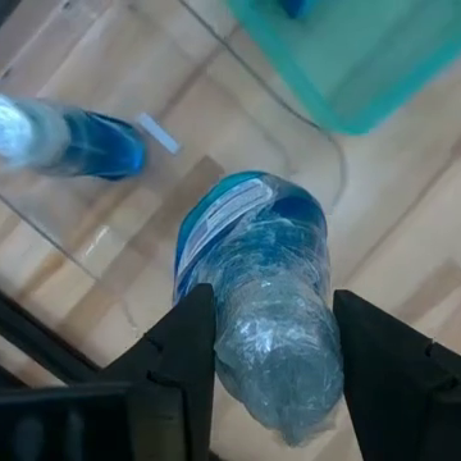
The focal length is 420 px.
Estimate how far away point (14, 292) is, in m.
0.352
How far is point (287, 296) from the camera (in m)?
0.100
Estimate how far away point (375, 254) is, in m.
0.368
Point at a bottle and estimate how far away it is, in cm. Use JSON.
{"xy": [62, 140], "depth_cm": 19.9}
